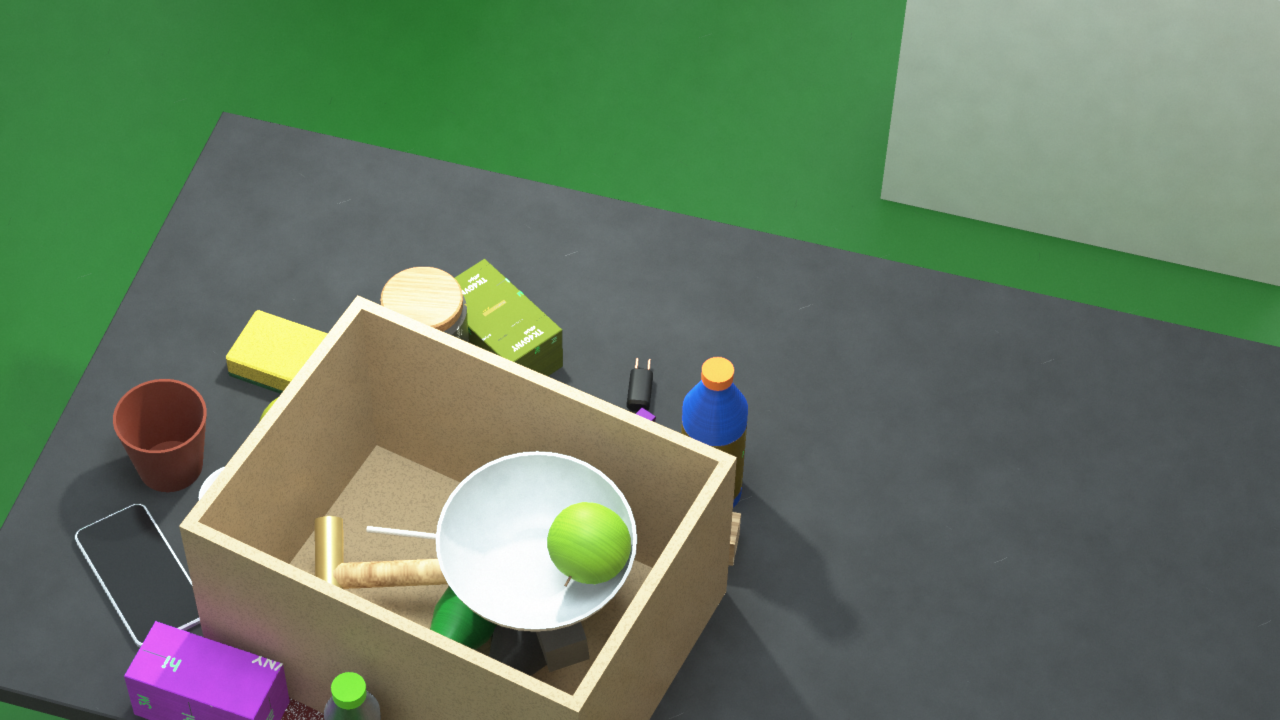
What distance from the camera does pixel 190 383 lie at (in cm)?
264.0

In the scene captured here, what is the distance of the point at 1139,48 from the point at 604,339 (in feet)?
3.793

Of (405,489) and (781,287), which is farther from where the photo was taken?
(781,287)

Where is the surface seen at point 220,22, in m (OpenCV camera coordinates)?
(-0.667, -0.537, 4.085)

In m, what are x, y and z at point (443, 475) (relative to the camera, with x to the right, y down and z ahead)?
(-0.197, 0.116, 2.568)

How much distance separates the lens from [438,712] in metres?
2.281

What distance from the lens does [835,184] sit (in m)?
3.891

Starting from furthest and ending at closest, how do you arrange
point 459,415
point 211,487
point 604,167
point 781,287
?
point 604,167, point 781,287, point 459,415, point 211,487

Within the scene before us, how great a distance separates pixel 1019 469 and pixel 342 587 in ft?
2.273

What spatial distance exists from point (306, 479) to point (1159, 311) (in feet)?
5.545

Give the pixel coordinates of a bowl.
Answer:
(513, 540)

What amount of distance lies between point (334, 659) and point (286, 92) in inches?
72.46

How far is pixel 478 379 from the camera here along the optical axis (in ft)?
7.909

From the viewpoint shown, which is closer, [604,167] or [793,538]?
[793,538]

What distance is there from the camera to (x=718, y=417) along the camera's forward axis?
243.3 cm

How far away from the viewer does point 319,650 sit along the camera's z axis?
230.7 cm

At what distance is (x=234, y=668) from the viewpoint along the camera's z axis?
234.8 centimetres

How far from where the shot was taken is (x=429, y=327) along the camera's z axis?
240.7 centimetres

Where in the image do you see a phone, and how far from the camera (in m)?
(139, 572), 2.485 m
